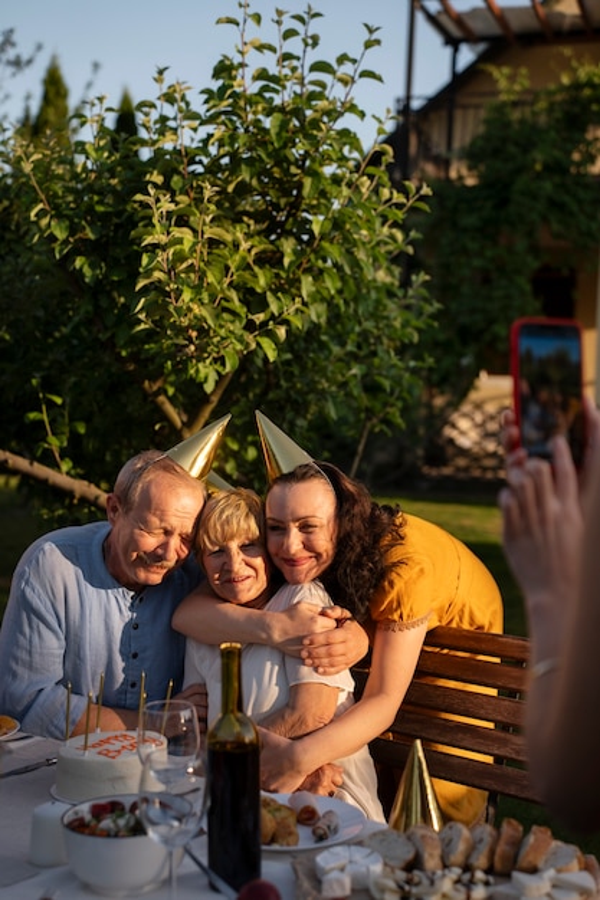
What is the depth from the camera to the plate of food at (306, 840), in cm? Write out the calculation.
Opposite edges: (261, 794), (368, 824)
True span across the line of sight ~ 20.6 cm
Span in the image = sqrt((368 - 261)**2 + (824 - 794)**2) = 111 px
Focal length ~ 1150 px
Distance = focal length * true span / span in the image = 1150 * 20.6 / 111 = 213.4 cm
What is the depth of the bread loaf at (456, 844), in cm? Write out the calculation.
Opposite edges: (456, 822), (456, 867)
True span across the line of sight ~ 7.5 cm
Span in the image = 867 - 822 = 45 px
Distance = focal length * true span / span in the image = 1150 * 7.5 / 45 = 191.7 cm
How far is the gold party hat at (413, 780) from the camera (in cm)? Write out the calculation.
Opposite edges: (415, 739), (417, 827)
True span across the line of sight ~ 17.1 cm
Span in the image = sqrt((417 - 415)**2 + (827 - 739)**2) = 88 px
Distance = focal length * true span / span in the image = 1150 * 17.1 / 88 = 223.5 cm
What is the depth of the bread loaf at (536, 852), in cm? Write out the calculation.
Opposite edges: (545, 827), (522, 871)
True span across the line of sight ~ 8.4 cm
Span in the image = sqrt((545 - 522)**2 + (871 - 827)**2) = 50 px
Distance = focal length * true span / span in the image = 1150 * 8.4 / 50 = 193.2 cm
